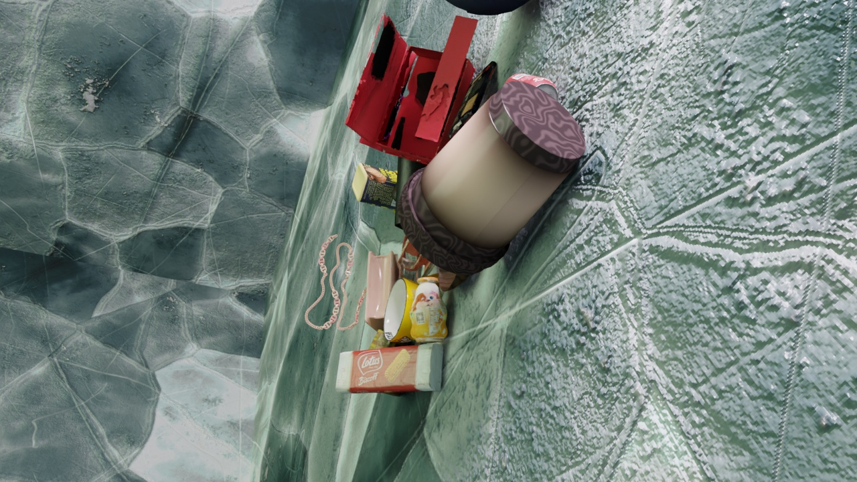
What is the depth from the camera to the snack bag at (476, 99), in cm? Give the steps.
Edge pixels: (496, 62), (449, 138)
Actual span parallel to the image plane ~ 15.5 cm
Apparent span = sqrt((496 - 449)**2 + (138 - 62)**2) = 89 px
Focal length ~ 610 px
Distance from the camera = focal length * actual span / apparent span = 610 * 15.5 / 89 = 106.2 cm
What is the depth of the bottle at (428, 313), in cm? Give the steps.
Edge pixels: (426, 276), (429, 342)
Actual span parallel to the image plane ~ 11.0 cm
Apparent span = sqrt((429 - 426)**2 + (342 - 276)**2) = 66 px
Distance from the camera = focal length * actual span / apparent span = 610 * 11.0 / 66 = 101.7 cm
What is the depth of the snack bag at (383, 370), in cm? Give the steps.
Edge pixels: (337, 371), (442, 366)
Actual span parallel to the image plane ~ 18.4 cm
Apparent span = sqrt((442 - 337)**2 + (371 - 366)**2) = 105 px
Distance from the camera = focal length * actual span / apparent span = 610 * 18.4 / 105 = 106.9 cm
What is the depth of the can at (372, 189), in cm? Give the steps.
Edge pixels: (352, 181), (396, 191)
Actual span parallel to the image plane ~ 10.9 cm
Apparent span = sqrt((396 - 352)**2 + (191 - 181)**2) = 45 px
Distance from the camera = focal length * actual span / apparent span = 610 * 10.9 / 45 = 147.8 cm
